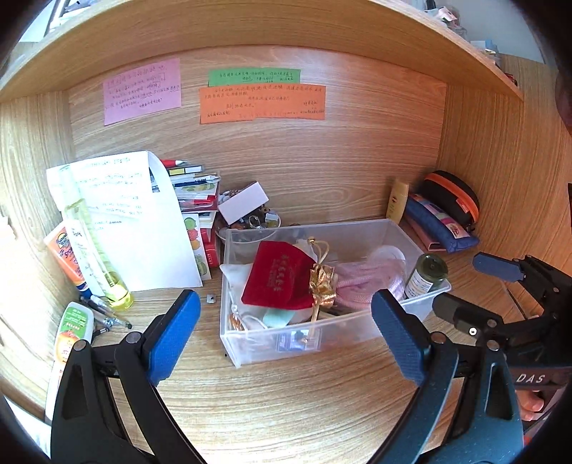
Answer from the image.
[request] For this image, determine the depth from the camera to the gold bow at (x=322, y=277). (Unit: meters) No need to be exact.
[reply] Estimated at 0.21 m.
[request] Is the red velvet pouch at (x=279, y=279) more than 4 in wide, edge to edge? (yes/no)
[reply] No.
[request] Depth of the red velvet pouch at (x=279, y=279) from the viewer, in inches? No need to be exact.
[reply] The red velvet pouch at (x=279, y=279) sits about 8 in away.
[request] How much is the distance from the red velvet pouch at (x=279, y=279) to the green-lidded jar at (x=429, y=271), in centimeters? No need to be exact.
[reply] roughly 16 cm
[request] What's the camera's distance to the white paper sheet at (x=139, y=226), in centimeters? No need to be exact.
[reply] Maybe 23 cm.
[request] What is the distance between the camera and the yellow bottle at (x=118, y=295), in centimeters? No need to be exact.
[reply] Roughly 23 cm.
